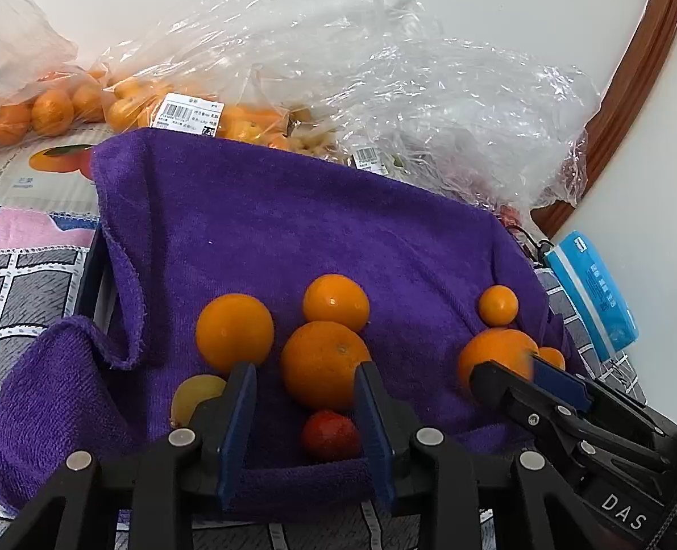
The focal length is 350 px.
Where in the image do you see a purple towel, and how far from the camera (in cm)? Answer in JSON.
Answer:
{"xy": [288, 241], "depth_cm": 22.0}

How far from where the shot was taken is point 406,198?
0.283 m

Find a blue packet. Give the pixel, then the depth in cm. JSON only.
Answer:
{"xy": [595, 298], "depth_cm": 32.9}

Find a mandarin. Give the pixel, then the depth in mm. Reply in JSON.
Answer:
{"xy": [325, 364], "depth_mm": 136}

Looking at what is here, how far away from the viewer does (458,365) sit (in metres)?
0.207

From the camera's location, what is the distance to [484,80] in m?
0.254

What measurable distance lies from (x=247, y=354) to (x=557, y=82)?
0.285 m

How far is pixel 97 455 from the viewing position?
0.074m

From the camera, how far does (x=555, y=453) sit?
98 millimetres

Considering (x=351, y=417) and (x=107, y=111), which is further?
(x=107, y=111)

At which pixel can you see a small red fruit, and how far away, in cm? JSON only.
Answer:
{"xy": [331, 435], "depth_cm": 12.4}

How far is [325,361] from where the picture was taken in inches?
5.38

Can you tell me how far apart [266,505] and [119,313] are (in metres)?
0.094

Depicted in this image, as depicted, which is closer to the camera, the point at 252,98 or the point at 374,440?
the point at 374,440

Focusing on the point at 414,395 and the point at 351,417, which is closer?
the point at 351,417

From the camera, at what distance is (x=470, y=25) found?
0.327m

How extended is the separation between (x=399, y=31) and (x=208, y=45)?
181mm

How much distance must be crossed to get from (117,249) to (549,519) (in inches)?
6.75

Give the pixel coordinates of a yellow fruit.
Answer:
(195, 395)

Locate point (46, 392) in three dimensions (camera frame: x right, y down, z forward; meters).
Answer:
(-0.087, 0.035, 0.073)

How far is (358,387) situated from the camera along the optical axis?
0.106 meters

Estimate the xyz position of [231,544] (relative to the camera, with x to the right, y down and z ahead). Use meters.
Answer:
(-0.037, 0.100, 0.097)
